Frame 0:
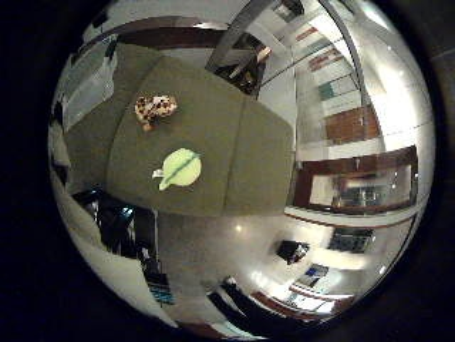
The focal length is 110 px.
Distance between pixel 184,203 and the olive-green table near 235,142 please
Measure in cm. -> 38.1 cm
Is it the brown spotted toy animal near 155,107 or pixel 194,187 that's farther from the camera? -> Pixel 194,187
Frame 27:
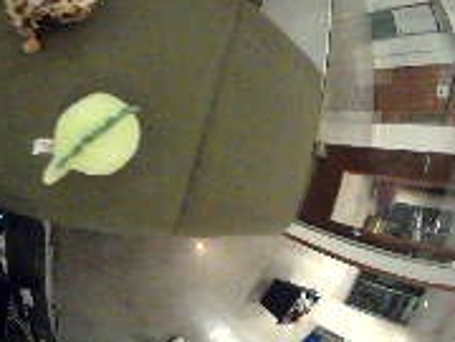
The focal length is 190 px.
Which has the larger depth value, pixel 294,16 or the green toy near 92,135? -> Pixel 294,16
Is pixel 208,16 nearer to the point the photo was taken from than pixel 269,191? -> Yes
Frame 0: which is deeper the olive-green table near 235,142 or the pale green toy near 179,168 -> The olive-green table
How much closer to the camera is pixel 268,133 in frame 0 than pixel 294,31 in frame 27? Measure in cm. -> 142.7 cm
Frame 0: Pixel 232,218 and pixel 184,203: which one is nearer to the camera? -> Pixel 184,203
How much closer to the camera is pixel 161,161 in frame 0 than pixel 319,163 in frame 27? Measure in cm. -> 136.2 cm
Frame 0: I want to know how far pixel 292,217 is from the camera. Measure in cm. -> 126.2 cm
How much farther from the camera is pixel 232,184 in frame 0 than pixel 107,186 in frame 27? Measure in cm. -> 17.9 cm
